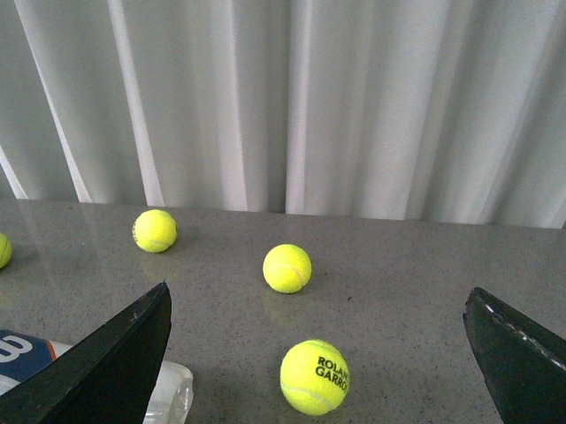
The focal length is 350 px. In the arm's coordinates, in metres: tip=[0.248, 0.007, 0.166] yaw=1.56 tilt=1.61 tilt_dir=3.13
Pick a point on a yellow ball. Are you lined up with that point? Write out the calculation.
Yellow ball: pixel (315, 374)
Spot straight below the gripper: below the image
Offset right in the image ≈ 0.016 m
Offset up in the image ≈ 0.139 m
Image right, in the arm's axes = (cos(yaw), sin(yaw)) = (cos(1.56), sin(1.56)) = (0.011, 1.000)
Image up, in the arm's axes = (-sin(yaw), cos(yaw)) = (-1.000, 0.011)
Move = offset right × image right + offset up × image up = 0.016 × (0.011, 1.000) + 0.139 × (-1.000, 0.011) = (-0.139, 0.018) m
Target = tip + move = (0.248, 0.007) + (-0.139, 0.018) = (0.109, 0.025) m
Distance to move = √((-0.139)² + 0.018²) = 0.140 m
Lined up (within 0.02 m)? 0.140 ≥ 0.02, so no
